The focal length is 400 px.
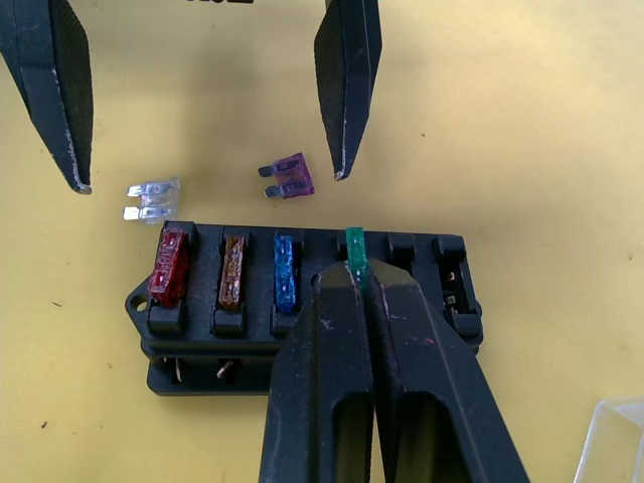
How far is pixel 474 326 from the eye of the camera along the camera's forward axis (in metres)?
0.114

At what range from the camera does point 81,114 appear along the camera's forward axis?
10.9cm

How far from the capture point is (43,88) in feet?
0.320

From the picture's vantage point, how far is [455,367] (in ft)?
0.207

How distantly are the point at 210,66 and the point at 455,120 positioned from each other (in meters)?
0.112

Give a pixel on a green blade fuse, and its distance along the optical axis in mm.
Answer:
[355, 248], 110 mm

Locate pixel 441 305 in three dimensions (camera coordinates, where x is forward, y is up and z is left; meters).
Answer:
(0.120, -0.020, -0.035)

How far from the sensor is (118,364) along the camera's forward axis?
0.389 ft

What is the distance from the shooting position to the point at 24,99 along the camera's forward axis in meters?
0.098

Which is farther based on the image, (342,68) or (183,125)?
(183,125)

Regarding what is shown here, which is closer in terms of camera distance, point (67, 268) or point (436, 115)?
point (67, 268)

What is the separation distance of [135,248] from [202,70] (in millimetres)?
87

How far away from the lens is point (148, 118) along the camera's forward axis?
0.528ft

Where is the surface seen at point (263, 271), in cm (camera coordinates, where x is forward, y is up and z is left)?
(11.6, -1.0, 1.8)

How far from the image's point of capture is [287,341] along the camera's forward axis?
69 millimetres

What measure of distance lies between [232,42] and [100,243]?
0.362 ft

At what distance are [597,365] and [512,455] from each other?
10.7cm
